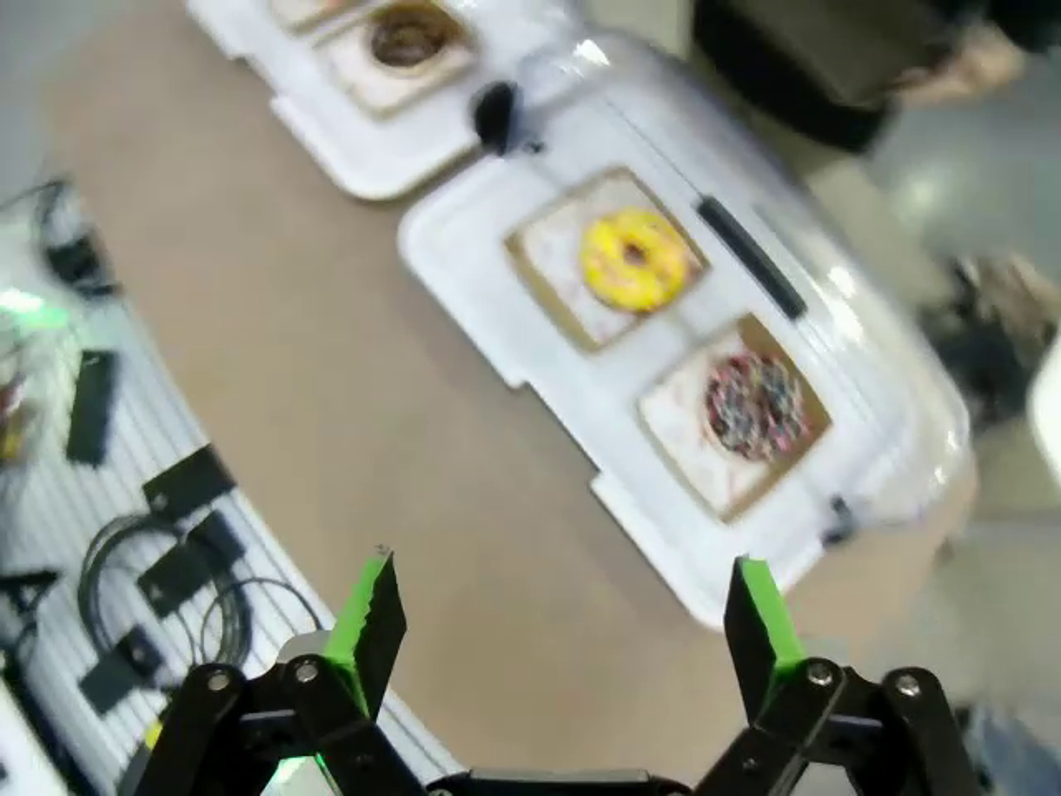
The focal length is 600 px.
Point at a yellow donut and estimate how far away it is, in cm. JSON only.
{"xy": [635, 257], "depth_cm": 50.8}
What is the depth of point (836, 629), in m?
0.493
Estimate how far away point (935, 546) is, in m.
0.513
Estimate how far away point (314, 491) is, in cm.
48.6
